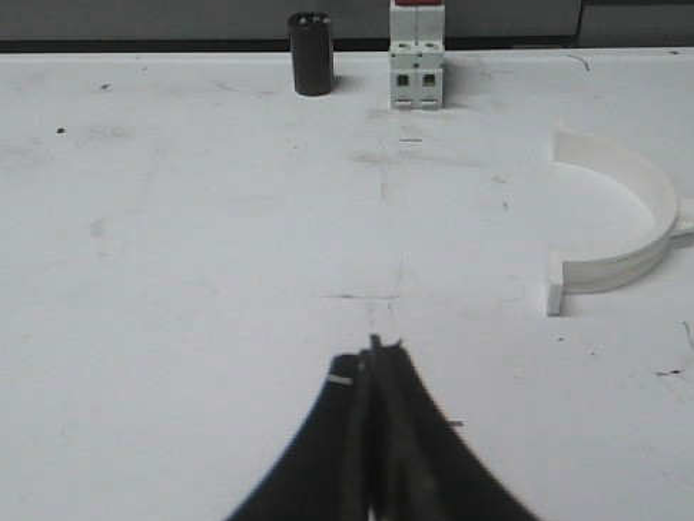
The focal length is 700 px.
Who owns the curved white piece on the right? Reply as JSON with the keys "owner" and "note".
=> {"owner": null, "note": "The photo doesn't show who owns it, so I can't tell."}
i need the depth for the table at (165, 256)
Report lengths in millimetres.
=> 367 millimetres
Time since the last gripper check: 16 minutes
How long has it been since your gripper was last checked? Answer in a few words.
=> 16 minutes
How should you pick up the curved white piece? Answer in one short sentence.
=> I should grip its curved wall gently across its thickness, so it doesn't bend or slip.
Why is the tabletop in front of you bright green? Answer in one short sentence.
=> The tabletop isn't green; it's white with some dark marks.
